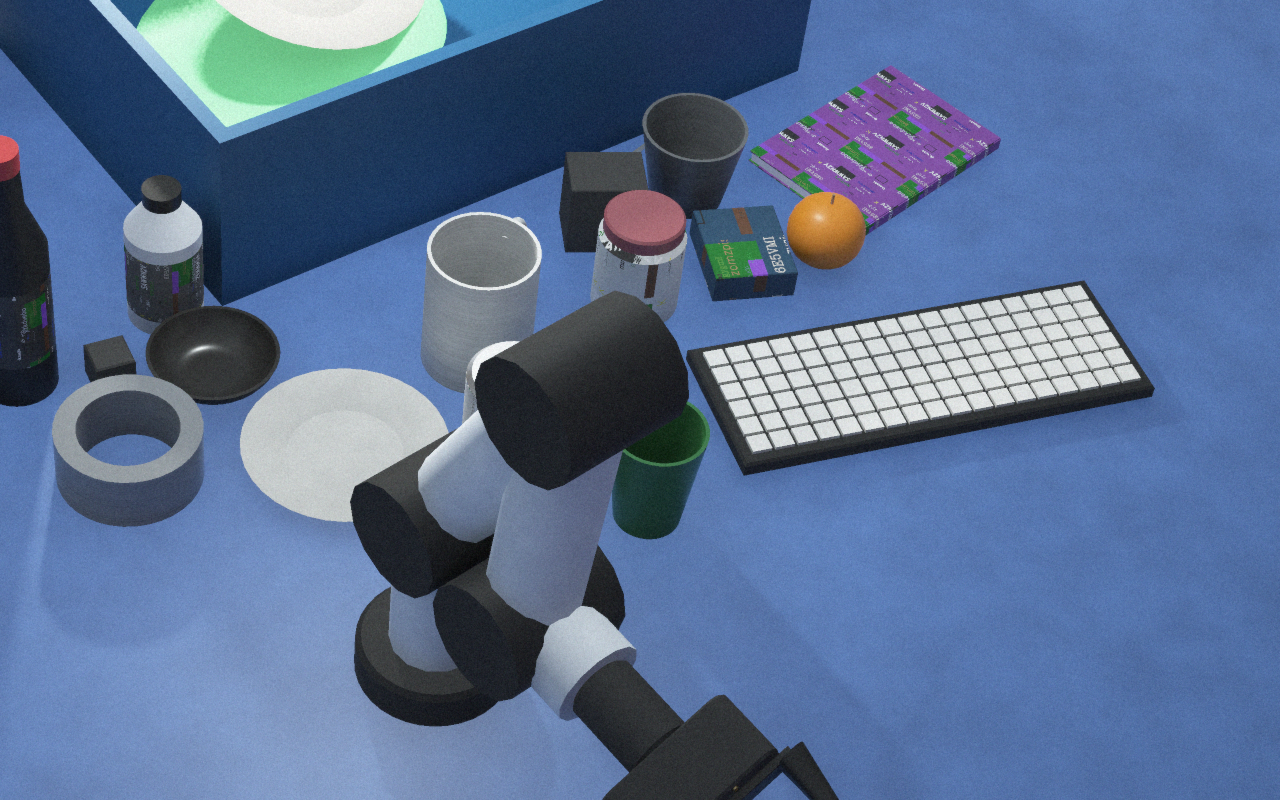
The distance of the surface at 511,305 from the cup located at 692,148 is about 33 centimeters.
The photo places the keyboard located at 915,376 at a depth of 206 centimeters.
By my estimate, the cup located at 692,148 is 221 centimeters from the camera.
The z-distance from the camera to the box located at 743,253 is 212 centimeters.
